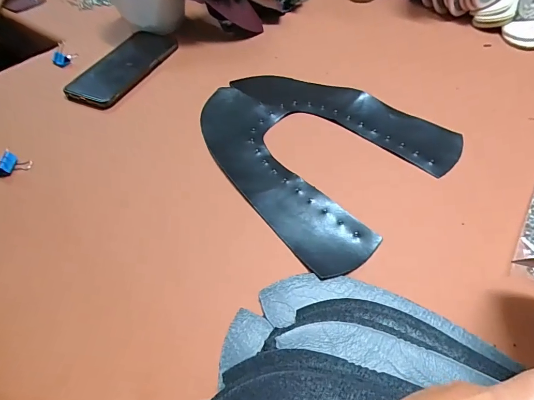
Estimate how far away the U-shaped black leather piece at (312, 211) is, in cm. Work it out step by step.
Opposite edges: (211, 94), (378, 247)
Actual size parallel to the image plane ≈ 25.4 cm
Apparent size = √((378 − 211)² + (247 − 94)²) = 226 px
Focal length ≈ 350 px
Distance from the camera = focal length × actual size / apparent size = 350 × 25.4 / 226 = 39.3 cm
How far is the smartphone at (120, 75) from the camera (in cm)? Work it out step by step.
Opposite edges: (79, 102), (167, 35)
Actual size parallel to the image plane ≈ 16.3 cm
Apparent size = √((167 − 79)² + (102 − 35)²) = 111 px
Distance from the camera = focal length × actual size / apparent size = 350 × 16.3 / 111 = 51.4 cm
